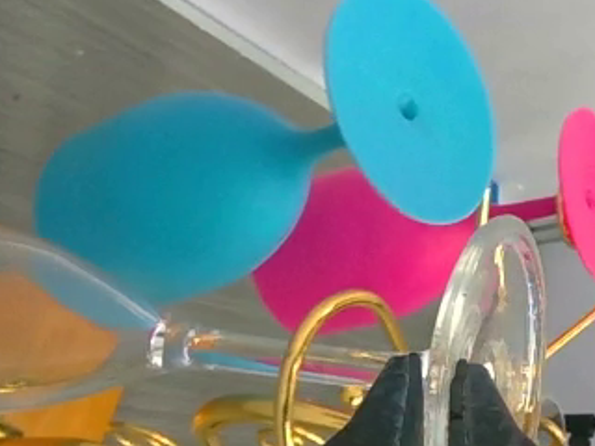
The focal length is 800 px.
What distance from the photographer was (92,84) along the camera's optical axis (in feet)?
1.87

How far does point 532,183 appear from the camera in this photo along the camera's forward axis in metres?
0.95

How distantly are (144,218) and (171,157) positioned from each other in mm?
25

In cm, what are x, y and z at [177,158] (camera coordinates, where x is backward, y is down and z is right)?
(-29.7, -2.2, -4.0)

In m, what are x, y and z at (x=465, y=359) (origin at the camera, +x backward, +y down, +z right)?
(-0.137, 0.024, 0.030)

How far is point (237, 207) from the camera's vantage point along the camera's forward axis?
29.2cm

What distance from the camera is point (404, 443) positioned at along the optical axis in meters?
0.10

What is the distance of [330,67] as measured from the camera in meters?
0.23

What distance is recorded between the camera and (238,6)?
0.67 m

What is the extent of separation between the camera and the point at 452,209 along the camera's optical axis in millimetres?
243

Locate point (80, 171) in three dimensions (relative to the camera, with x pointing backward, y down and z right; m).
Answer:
(-0.326, -0.019, -0.080)

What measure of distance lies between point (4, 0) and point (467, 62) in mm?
362

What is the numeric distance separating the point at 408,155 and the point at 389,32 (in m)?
0.04

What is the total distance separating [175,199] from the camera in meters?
0.30

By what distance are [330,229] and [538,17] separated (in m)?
0.35

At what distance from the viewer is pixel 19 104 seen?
0.53 m

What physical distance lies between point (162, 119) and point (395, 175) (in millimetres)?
108

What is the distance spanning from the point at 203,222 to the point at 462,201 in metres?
0.10
